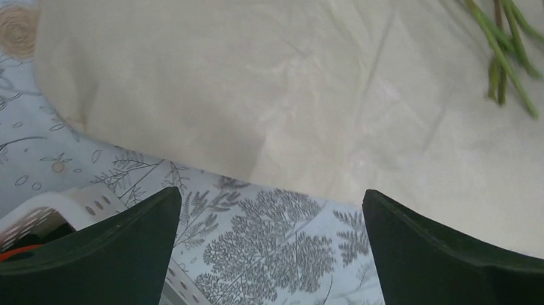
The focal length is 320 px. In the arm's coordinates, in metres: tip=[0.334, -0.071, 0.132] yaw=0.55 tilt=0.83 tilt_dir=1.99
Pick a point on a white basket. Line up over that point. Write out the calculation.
White basket: at (77, 206)
Spot straight below the gripper: (257, 172)
Offset right in the image ≈ -0.103 m
Offset up in the image ≈ -0.013 m
Image right, in the arm's axes = (cos(yaw), sin(yaw)) = (cos(0.55), sin(0.55)) = (0.853, 0.523)
Image up, in the arm's axes = (-sin(yaw), cos(yaw)) = (-0.523, 0.853)
Move = offset right * image right + offset up * image up = -0.103 * (0.853, 0.523) + (-0.013) * (-0.523, 0.853) = (-0.081, -0.065) m
New position = tip + move = (0.334, -0.071) + (-0.081, -0.065) = (0.253, -0.136) m
Distance to move = sqrt((-0.081)^2 + (-0.065)^2) = 0.104 m
Lined up already (within 0.02 m)? 0.104 >= 0.02, so no
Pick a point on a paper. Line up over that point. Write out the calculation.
Paper: at (293, 80)
Spot straight below the gripper: (257, 172)
Offset right in the image ≈ 0.027 m
Offset up in the image ≈ 0.069 m
Image right, in the arm's axes = (cos(yaw), sin(yaw)) = (cos(0.55), sin(0.55)) = (0.853, 0.523)
Image up, in the arm's axes = (-sin(yaw), cos(yaw)) = (-0.523, 0.853)
Move = offset right * image right + offset up * image up = 0.027 * (0.853, 0.523) + 0.069 * (-0.523, 0.853) = (-0.013, 0.073) m
New position = tip + move = (0.334, -0.071) + (-0.013, 0.073) = (0.321, 0.002) m
Distance to move = sqrt((-0.013)^2 + 0.073^2) = 0.074 m
Lined up already (within 0.02 m)? 0.074 >= 0.02, so no
